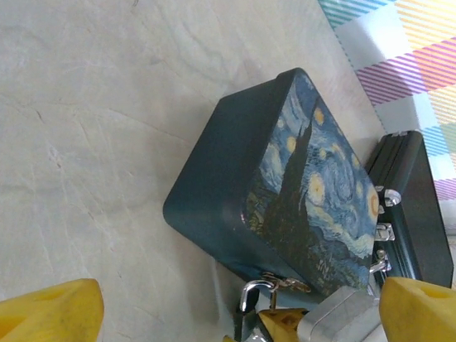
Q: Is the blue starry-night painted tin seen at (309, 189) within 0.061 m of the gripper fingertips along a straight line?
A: no
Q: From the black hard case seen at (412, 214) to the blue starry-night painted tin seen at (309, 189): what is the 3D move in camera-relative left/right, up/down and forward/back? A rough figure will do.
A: left: 0.19 m, up: 0.04 m, back: 0.22 m
